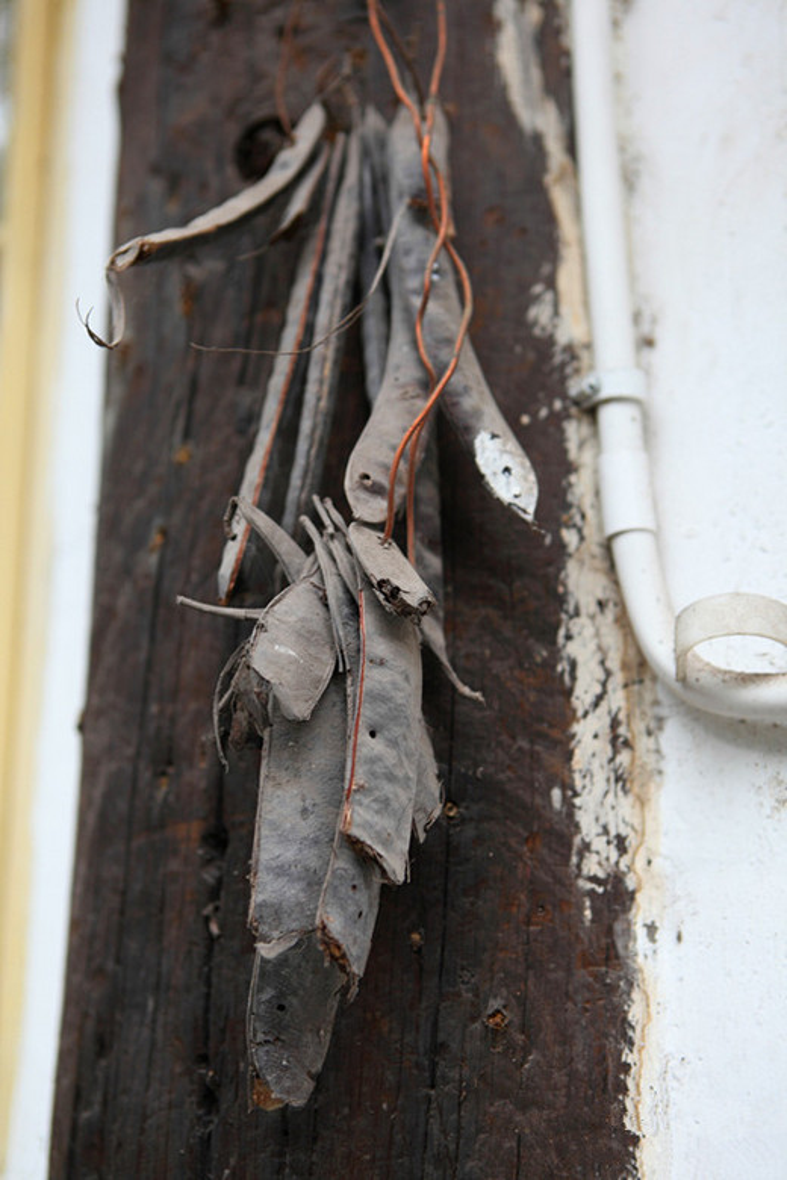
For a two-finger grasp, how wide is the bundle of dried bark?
Approximately 14.0 cm.
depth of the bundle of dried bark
Approximately 70.0 cm.
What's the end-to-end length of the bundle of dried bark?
Approximately 44.0 cm.
